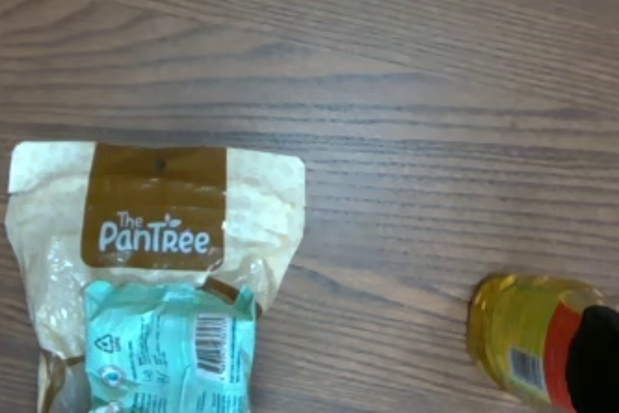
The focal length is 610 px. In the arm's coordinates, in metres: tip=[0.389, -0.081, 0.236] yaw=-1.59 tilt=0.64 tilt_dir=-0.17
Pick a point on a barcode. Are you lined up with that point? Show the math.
Barcode: pixel (207, 339)
Going straight down, the gripper lands at: (211, 265)
Error right in the picture ≈ -0.001 m
Error up in the picture ≈ -0.031 m
Picture right, in the arm's axes = (cos(yaw), sin(yaw)) = (cos(-1.59), sin(-1.59)) = (-0.019, -1.000)
Picture up, in the arm's axes = (-sin(yaw), cos(yaw)) = (1.000, -0.019)
Move = error right × picture right + error up × picture up = -0.001 × (-0.019, -1.000) + (-0.031) × (1.000, -0.019) = (-0.031, 0.002) m
Goal = tip + move = (0.389, -0.081) + (-0.031, 0.002) = (0.358, -0.079) m
Distance to move = √((-0.031)² + 0.002²) = 0.031 m
Lined up (within 0.02 m)? 0.031 ≥ 0.02, so no
